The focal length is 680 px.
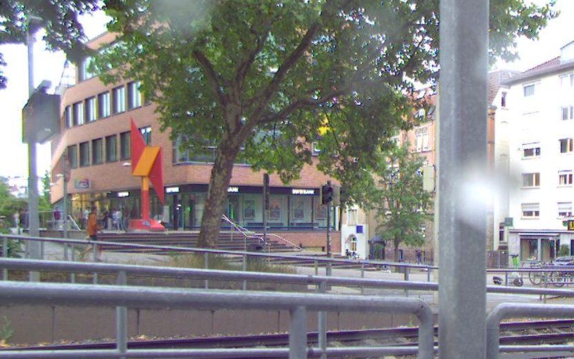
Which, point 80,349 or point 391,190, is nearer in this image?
point 80,349

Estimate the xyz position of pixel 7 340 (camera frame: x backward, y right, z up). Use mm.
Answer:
(-9734, -3831, -2160)

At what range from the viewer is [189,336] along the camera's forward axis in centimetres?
988

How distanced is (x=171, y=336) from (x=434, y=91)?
327 inches

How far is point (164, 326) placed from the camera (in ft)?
35.5

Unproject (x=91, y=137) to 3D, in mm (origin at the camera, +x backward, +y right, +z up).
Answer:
(-55789, -15081, 2982)

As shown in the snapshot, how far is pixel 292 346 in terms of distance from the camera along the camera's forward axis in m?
10.2

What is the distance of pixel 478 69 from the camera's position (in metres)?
2.10

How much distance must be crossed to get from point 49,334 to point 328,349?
407cm

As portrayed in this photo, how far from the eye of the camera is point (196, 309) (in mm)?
11068

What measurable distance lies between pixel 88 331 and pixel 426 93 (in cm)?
919

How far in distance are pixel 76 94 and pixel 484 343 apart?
2047 inches

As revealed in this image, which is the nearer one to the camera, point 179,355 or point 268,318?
point 179,355

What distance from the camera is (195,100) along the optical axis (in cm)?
2338

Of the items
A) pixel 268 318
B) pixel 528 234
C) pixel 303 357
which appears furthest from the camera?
pixel 528 234

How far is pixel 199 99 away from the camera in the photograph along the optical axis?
24.3m

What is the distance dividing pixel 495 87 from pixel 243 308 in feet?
31.6

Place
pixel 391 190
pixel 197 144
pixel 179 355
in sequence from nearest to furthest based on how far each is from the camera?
pixel 179 355 → pixel 197 144 → pixel 391 190

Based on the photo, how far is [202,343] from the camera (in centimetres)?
989

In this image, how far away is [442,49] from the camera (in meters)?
2.06

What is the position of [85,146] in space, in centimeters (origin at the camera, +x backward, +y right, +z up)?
(-5595, -1554, 232)

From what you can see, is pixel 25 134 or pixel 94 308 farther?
pixel 25 134

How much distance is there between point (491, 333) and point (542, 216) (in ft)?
178
